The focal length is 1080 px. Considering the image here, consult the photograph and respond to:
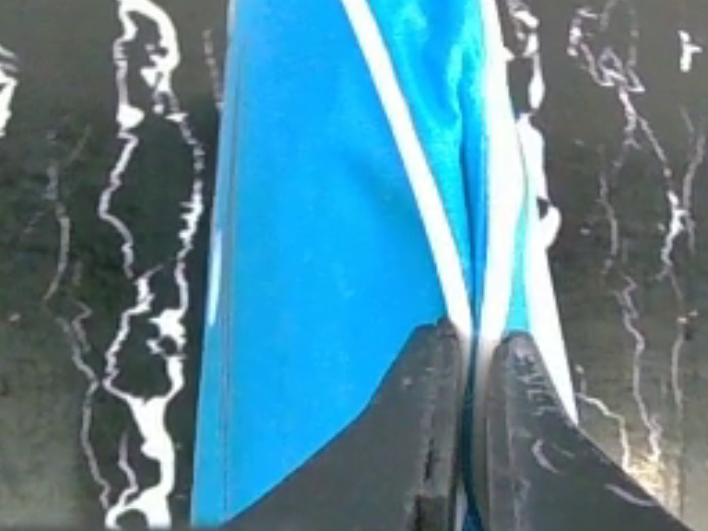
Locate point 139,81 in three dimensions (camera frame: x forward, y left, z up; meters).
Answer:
(0.364, 0.070, 0.061)

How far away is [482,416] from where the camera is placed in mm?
114

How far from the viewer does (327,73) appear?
0.562 ft

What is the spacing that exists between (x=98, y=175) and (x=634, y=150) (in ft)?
0.64

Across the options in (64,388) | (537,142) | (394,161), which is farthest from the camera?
(537,142)

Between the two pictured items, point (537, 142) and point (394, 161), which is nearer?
point (394, 161)

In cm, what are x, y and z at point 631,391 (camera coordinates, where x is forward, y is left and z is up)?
(40.0, -10.5, -4.7)

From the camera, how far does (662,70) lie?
41.1 centimetres

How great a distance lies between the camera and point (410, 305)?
0.15 m

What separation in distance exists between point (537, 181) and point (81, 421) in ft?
0.58

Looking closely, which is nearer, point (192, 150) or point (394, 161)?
point (394, 161)

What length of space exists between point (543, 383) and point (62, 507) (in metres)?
0.26

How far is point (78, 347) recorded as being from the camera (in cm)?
35.5

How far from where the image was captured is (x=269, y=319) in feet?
0.61

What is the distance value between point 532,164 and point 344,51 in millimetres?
239

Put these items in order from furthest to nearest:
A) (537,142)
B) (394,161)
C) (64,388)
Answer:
(537,142)
(64,388)
(394,161)

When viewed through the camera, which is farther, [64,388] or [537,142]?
[537,142]

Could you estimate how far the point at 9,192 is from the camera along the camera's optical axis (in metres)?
0.35

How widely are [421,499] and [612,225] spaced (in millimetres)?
329

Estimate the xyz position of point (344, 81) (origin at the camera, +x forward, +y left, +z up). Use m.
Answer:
(0.167, 0.001, 0.028)

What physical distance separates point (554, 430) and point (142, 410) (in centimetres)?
27.1

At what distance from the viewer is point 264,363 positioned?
186 mm

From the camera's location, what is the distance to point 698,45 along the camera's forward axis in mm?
416
